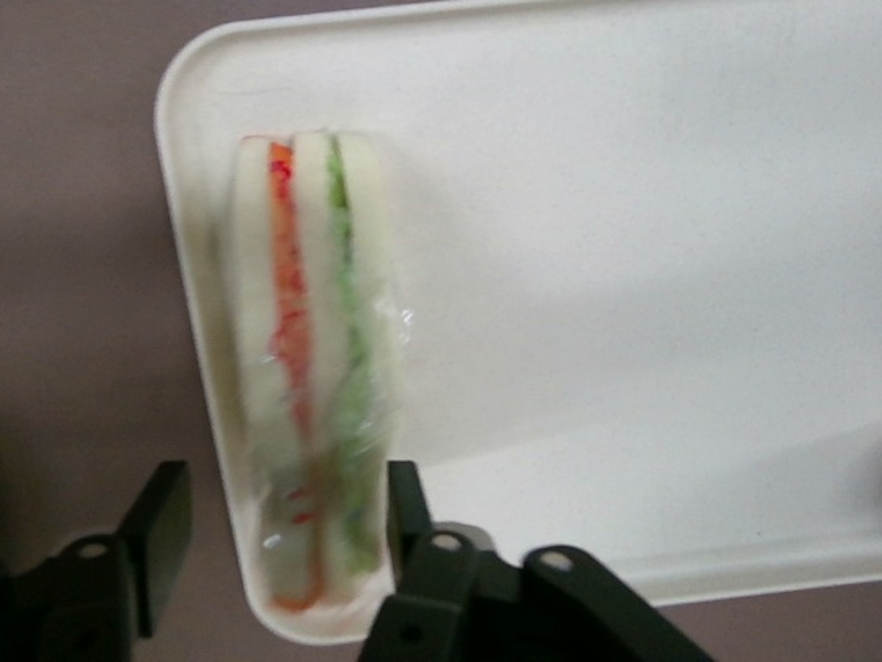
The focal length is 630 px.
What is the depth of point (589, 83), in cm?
23.3
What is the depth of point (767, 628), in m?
0.312
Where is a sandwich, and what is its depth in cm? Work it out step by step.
Pixel: (313, 370)
Opposite edges: (301, 134), (331, 605)
Span in the image = √((331 − 301)² + (605 − 134)²) = 472 px
Actual span ≈ 13.9 cm
Depth = focal length × actual span / span in the image = 630 × 13.9 / 472 = 18.6 cm
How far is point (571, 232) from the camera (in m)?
0.248
